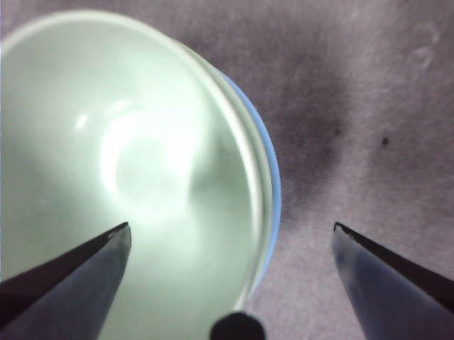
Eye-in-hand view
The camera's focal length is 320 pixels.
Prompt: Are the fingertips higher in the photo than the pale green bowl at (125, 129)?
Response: No

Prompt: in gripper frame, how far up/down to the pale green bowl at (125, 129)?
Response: Up 2.7 cm

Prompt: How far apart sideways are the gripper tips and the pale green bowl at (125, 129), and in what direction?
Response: Left 6.2 cm

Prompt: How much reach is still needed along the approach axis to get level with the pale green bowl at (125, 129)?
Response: 6.6 cm

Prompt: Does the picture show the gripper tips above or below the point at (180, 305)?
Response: Above

